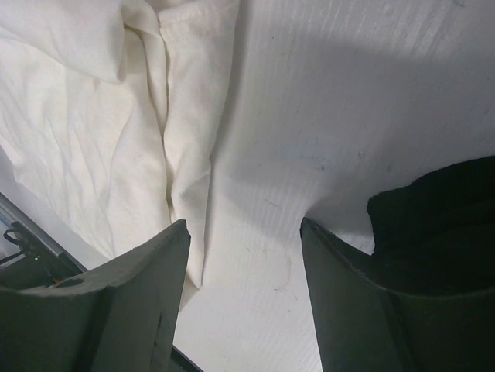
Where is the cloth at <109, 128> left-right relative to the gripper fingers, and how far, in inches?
left: 2.9

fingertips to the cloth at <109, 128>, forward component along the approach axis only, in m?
0.048

